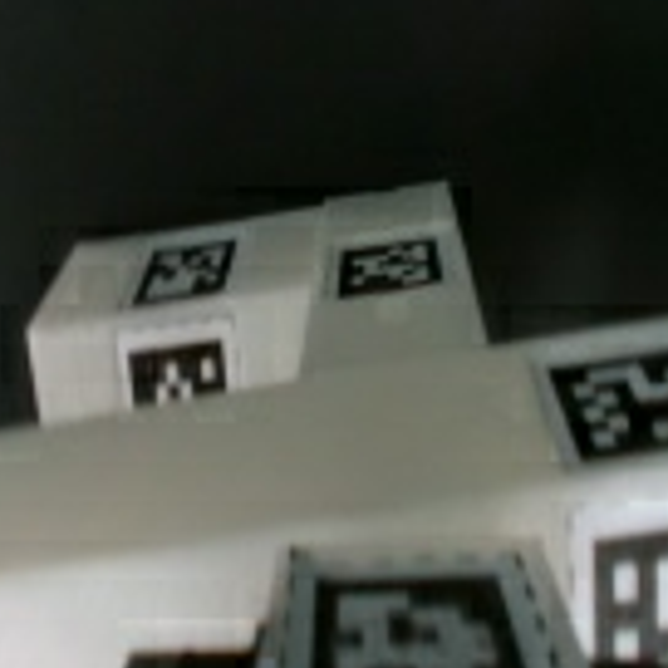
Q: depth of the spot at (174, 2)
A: 0.183 meters.
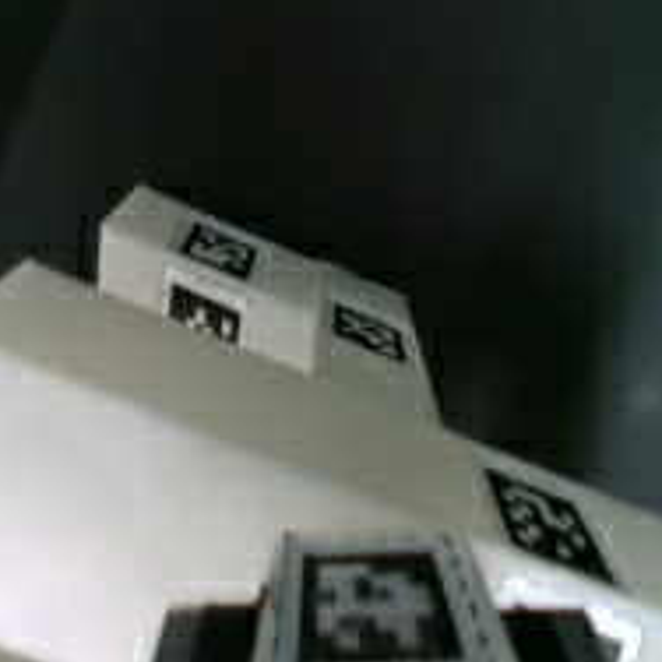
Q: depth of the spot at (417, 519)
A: 0.093 meters.
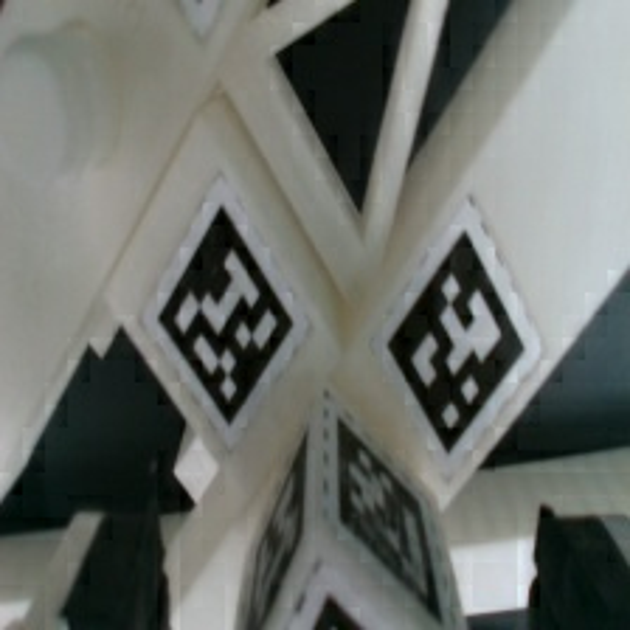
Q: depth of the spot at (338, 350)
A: 0.090 meters.
